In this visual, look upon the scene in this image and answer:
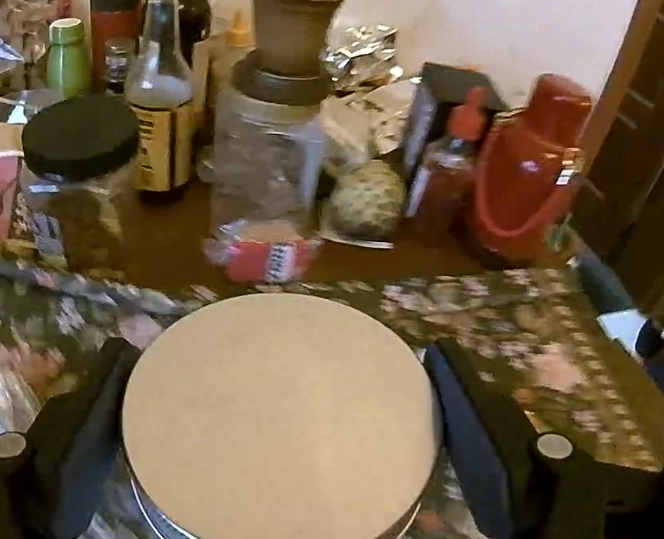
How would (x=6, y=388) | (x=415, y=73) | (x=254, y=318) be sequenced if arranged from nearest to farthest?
(x=254, y=318)
(x=6, y=388)
(x=415, y=73)

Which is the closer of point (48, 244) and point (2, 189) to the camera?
point (48, 244)

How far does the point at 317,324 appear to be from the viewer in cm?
11.7

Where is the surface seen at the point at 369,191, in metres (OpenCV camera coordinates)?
(0.036, -0.074, 0.472)

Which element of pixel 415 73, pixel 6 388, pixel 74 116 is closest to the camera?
pixel 6 388

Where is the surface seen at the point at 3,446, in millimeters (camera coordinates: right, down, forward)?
(-53, 31, 66)

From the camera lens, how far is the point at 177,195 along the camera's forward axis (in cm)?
48.1

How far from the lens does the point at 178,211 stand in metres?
0.471

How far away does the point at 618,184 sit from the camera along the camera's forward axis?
5.343 feet

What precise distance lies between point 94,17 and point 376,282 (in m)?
0.391

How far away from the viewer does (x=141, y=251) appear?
423 millimetres

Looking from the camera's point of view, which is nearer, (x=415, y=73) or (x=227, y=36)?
(x=227, y=36)

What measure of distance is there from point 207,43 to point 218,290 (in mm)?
247

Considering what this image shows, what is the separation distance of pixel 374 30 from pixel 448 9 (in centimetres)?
12.4

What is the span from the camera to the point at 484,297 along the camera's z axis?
46.5 centimetres

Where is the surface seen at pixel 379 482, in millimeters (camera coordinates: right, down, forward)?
(10, 41, 89)

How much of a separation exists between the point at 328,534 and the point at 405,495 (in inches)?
0.67

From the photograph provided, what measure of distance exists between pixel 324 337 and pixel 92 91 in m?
0.471

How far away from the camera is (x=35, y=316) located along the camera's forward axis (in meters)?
0.338

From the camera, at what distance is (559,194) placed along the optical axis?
1.437ft

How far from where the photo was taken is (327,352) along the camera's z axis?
0.111 metres

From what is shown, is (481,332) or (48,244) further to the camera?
(481,332)

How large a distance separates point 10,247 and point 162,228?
152 millimetres
